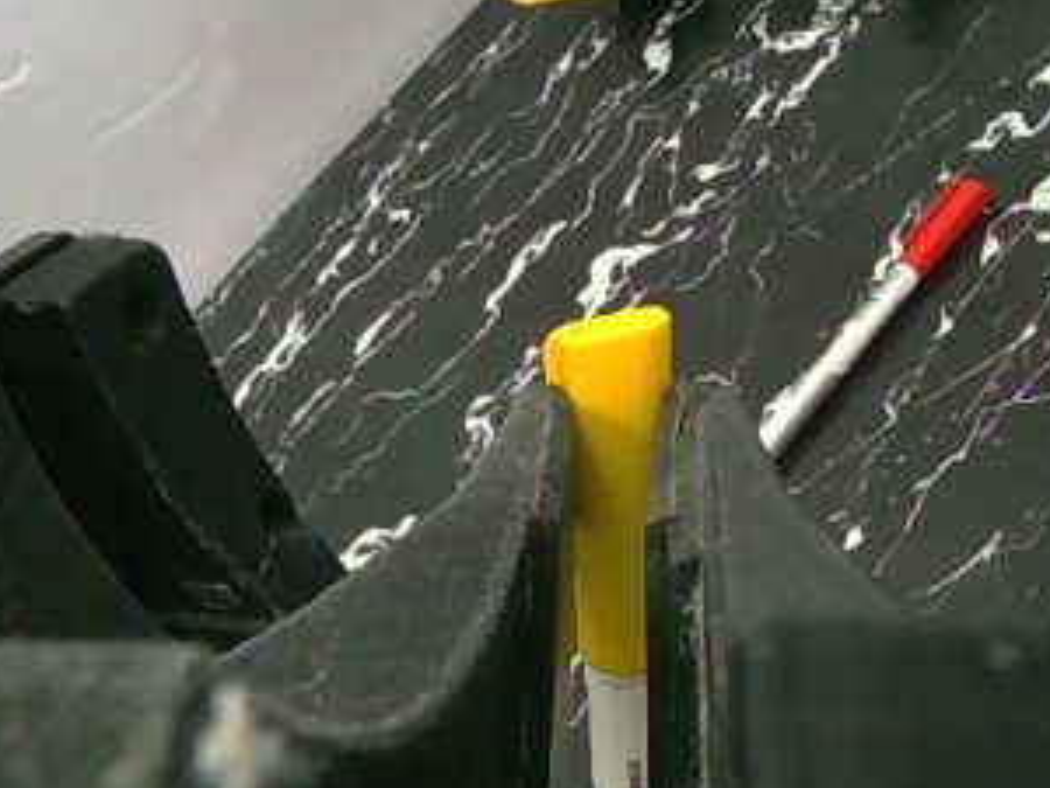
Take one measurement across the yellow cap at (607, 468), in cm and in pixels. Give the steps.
Real size ≈ 4.0 cm
Edges: (607, 316), (607, 674)
Size in the image = 674 - 316 = 358 px
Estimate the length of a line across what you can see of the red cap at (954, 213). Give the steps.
Real size ≈ 4.0 cm
Edges: (908, 265), (980, 184)
Size in the image = √((980 - 908)² + (265 - 184)²) = 108 px
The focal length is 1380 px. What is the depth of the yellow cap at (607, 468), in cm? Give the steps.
Depth = focal length · real size / size in the image = 1380 · 4.0 / 358 = 15.4 cm
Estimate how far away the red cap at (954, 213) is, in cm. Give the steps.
Depth = focal length · real size / size in the image = 1380 · 4.0 / 108 = 51.1 cm
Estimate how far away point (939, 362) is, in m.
0.459
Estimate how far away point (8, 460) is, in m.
0.149
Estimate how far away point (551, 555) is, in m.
0.096
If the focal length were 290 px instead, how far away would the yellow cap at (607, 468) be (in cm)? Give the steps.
Depth = focal length · real size / size in the image = 290 · 4.0 / 358 = 3.2 cm
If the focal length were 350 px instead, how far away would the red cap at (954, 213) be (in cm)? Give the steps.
Depth = focal length · real size / size in the image = 350 · 4.0 / 108 = 13.0 cm
